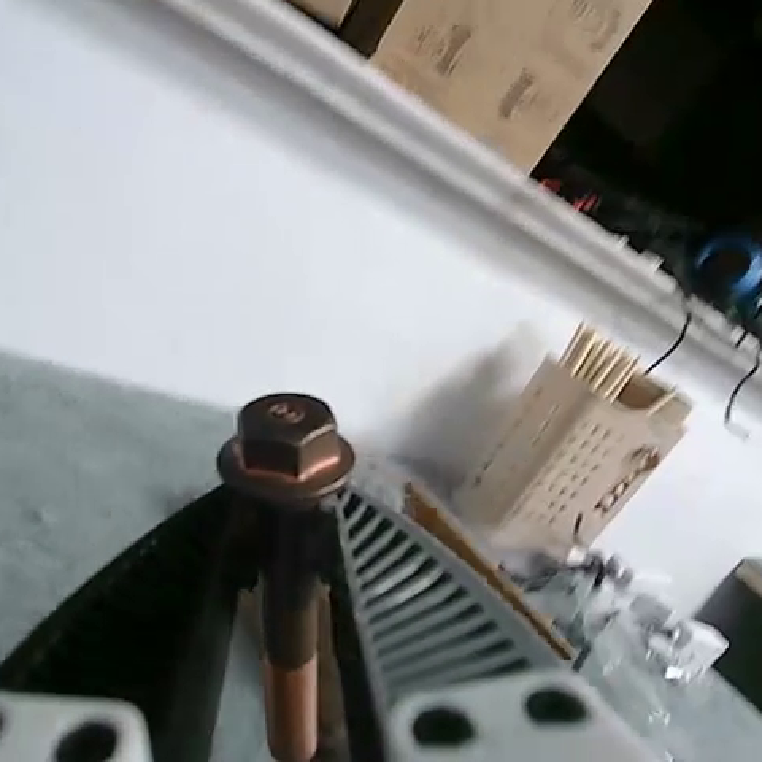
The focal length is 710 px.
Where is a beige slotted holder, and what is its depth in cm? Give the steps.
Pixel: (572, 456)
Endpoints: (515, 544), (619, 387)
Size in the image = √((619 - 515)² + (544 - 387)²) = 188 px
True size ≈ 17.1 cm
Distance = focal length × true size / size in the image = 710 × 17.1 / 188 = 64.6 cm
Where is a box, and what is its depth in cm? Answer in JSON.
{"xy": [505, 67], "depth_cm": 55.4}
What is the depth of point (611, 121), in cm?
88.5
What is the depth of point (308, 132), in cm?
47.9
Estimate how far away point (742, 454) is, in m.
0.986
